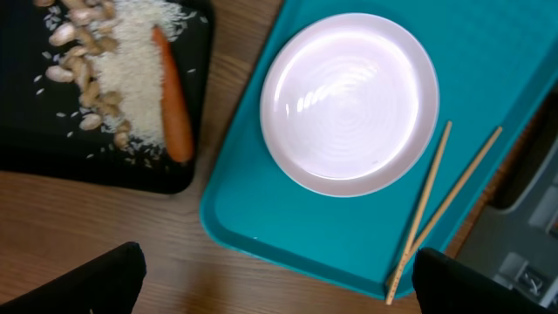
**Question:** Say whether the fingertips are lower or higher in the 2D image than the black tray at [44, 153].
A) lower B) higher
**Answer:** A

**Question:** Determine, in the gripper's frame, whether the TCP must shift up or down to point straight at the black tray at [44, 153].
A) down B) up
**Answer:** A

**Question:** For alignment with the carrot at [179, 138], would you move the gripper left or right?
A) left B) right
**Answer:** A

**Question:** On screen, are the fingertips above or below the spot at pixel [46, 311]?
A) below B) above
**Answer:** B

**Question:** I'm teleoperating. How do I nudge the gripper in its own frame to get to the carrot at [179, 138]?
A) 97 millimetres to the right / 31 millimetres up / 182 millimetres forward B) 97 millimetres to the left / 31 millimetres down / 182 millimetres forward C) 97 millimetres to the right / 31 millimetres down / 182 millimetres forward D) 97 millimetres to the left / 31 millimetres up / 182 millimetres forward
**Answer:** B

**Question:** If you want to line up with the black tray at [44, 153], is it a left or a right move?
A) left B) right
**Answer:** A

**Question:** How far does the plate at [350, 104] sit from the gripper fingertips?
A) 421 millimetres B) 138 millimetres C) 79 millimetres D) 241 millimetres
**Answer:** D

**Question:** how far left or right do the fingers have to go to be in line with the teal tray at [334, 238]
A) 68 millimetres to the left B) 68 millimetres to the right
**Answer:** B

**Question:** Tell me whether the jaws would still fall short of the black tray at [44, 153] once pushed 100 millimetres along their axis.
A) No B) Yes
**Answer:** B

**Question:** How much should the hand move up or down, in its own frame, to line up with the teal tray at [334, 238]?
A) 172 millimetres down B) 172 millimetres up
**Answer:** A

